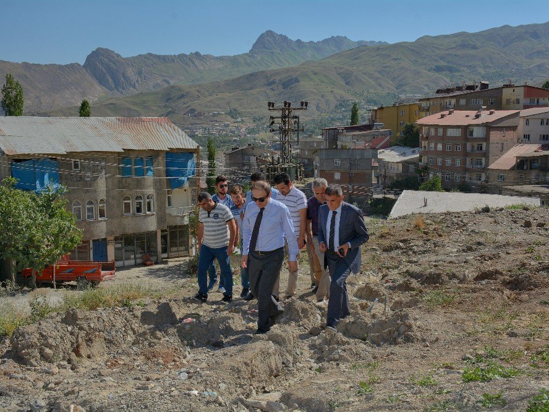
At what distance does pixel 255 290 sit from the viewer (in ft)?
27.5

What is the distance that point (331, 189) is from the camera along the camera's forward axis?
8.13 m

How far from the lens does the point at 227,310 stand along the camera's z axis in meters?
9.06

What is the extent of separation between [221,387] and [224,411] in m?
0.52

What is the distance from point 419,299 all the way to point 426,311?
1.87 ft

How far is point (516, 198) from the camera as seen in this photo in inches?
1366

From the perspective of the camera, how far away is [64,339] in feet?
24.7

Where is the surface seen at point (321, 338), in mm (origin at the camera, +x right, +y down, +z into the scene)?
(582, 1623, 7665)

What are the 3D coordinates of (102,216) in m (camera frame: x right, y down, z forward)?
(-10.75, 0.64, 39.23)

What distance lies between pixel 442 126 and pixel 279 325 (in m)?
67.9

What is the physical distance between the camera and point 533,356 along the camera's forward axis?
6.29 meters

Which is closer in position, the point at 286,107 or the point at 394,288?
the point at 394,288

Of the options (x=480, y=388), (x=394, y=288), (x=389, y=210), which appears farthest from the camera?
(x=389, y=210)

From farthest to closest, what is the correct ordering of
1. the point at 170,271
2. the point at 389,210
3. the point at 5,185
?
the point at 389,210 > the point at 170,271 > the point at 5,185

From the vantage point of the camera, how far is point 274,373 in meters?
6.86

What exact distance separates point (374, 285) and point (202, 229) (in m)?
3.29

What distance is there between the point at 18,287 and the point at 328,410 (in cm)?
1752

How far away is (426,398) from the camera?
532 cm

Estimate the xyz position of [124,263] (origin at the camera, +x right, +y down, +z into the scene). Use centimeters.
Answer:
(-984, 379, 4118)

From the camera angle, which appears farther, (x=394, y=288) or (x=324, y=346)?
(x=394, y=288)

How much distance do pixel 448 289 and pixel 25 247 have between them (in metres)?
20.4

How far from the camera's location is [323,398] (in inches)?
227

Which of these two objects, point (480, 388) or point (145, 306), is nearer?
point (480, 388)
